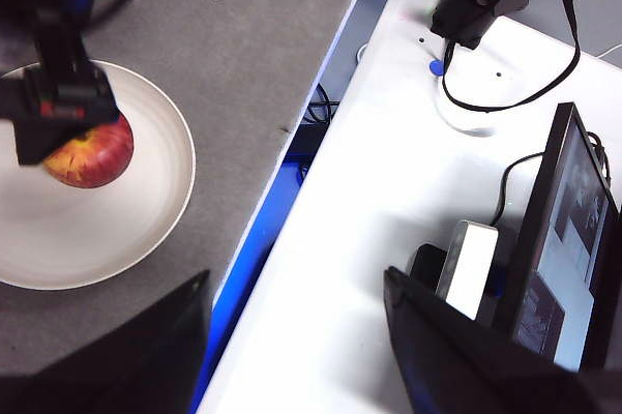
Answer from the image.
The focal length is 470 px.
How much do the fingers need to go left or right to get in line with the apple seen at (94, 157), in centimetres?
Roughly 15.7 cm left.

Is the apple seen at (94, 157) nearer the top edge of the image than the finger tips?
Yes.

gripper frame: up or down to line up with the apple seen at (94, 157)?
You'd move down.

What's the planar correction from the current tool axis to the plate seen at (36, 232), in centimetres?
Go 20.9 cm left and 9.3 cm down.

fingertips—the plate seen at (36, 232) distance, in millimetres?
That's about 322 mm.

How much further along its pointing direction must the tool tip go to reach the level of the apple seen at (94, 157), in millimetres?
Estimated 234 mm.

